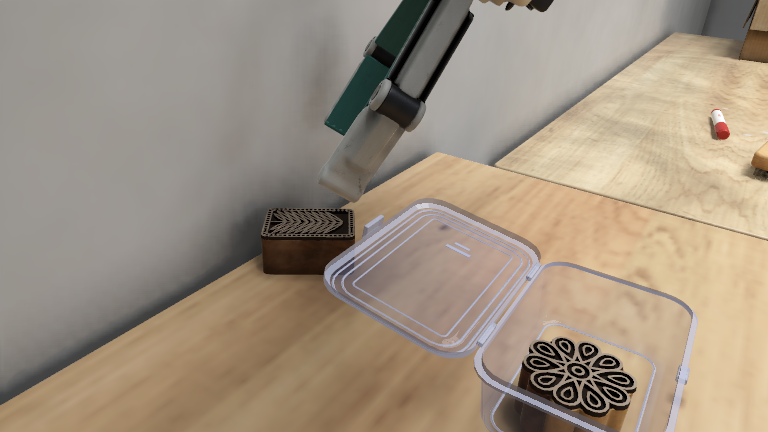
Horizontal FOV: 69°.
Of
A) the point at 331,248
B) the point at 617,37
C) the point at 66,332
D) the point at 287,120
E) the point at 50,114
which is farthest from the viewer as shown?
the point at 617,37

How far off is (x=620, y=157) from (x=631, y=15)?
25.29 inches

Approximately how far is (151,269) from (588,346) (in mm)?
251

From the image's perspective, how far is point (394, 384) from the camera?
295mm

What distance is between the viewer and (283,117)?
15.66 inches

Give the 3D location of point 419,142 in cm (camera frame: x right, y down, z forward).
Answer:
(3.7, -7.6, 58.4)

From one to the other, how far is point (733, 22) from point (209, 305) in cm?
310.1

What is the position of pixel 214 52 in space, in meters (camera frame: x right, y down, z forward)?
(-0.100, -0.096, 0.331)

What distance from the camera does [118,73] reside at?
285 millimetres

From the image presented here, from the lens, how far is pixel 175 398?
0.918 ft

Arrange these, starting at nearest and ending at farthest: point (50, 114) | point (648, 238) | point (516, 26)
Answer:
point (50, 114) < point (648, 238) < point (516, 26)

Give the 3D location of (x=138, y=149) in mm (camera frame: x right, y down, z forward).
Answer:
(-134, -36, 307)

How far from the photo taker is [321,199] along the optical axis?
466 millimetres

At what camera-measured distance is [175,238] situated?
1.140 feet

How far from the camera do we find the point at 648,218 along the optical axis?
0.48 m

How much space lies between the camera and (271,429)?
0.871 feet

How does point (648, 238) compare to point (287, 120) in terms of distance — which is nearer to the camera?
point (287, 120)

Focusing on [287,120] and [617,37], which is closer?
[287,120]

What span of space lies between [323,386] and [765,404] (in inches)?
9.12

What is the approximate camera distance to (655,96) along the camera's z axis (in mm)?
1120

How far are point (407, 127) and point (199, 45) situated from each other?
132 mm

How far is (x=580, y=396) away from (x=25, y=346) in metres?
0.27
